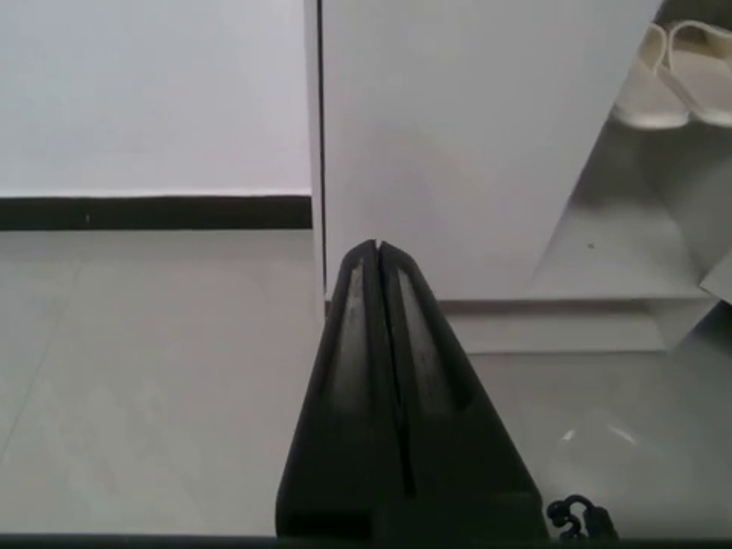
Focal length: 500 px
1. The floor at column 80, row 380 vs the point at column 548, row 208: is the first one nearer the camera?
no
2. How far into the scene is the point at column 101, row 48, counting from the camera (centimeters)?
57.7 centimeters or so.
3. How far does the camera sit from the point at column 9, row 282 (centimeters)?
Estimated at 69.9 centimeters.
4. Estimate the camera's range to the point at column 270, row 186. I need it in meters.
0.747 meters, roughly.
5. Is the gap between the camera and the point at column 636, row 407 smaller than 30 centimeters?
no
